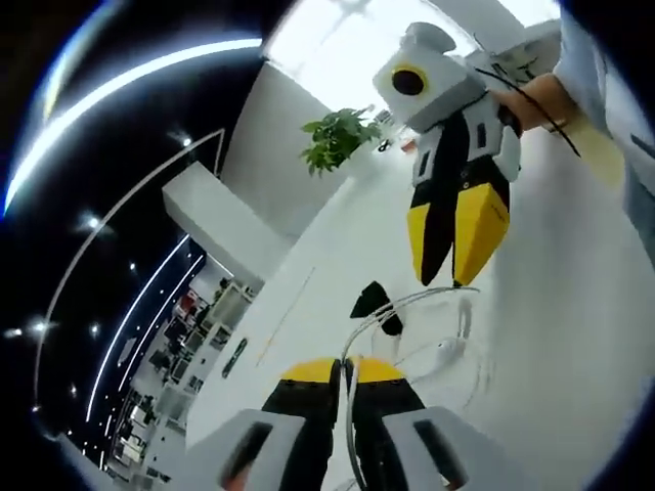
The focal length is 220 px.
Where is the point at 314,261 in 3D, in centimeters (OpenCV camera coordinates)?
(-6.6, 0.9, 60.5)

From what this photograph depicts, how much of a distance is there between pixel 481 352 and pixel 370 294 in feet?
0.387

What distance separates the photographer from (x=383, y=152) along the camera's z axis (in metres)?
1.114

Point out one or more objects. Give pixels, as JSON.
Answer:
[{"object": "thin white earphone cable", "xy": [395, 303]}]

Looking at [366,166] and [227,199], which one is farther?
[227,199]

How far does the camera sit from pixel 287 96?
1.922m

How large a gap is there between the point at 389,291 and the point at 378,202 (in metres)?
0.335

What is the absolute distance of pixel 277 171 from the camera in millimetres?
2819

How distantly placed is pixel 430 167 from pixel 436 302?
11.6 cm

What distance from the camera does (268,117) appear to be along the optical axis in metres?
2.201

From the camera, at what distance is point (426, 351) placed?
0.151 m

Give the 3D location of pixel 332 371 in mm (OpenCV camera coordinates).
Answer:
(-3, 53, 92)

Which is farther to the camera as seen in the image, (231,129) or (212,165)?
(212,165)

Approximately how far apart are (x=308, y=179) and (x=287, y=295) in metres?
2.445

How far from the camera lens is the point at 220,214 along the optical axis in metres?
2.468

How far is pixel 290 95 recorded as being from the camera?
1.906 meters

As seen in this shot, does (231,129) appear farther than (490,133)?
Yes

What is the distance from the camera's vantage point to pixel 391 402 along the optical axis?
0.204ft
